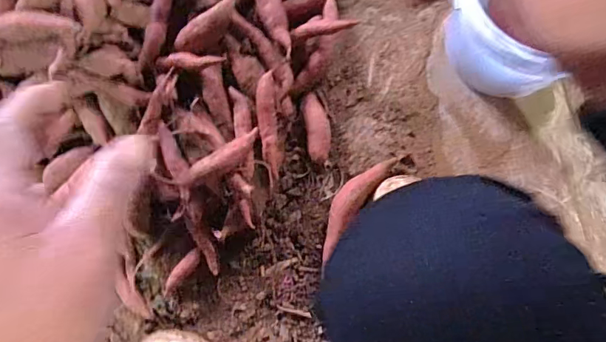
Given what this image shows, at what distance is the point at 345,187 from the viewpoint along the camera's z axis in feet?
2.161

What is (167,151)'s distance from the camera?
2.066ft

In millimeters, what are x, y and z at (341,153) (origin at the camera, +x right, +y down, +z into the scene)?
(59, -26, 680)

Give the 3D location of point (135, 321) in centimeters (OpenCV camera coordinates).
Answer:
(-26.0, 23.4, 70.0)

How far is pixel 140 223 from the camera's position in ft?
2.168

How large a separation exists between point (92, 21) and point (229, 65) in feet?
0.622

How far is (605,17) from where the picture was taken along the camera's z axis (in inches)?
8.65

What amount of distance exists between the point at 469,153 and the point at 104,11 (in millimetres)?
555

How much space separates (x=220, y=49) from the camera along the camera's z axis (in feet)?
2.140

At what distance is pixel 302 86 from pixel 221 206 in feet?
0.706

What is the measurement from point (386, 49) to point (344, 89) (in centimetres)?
9.4

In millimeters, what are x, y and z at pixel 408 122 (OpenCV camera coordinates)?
(159, -73, 680)

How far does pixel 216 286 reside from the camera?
2.211 ft

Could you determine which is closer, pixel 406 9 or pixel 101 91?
pixel 101 91

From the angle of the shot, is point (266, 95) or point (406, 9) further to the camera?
point (406, 9)

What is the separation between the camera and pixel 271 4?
655 millimetres

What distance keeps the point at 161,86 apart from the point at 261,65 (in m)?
0.145

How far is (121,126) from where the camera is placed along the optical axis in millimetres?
658

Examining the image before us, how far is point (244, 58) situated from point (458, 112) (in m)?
0.327

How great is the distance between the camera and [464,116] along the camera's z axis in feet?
2.210

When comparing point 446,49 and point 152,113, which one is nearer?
point 152,113
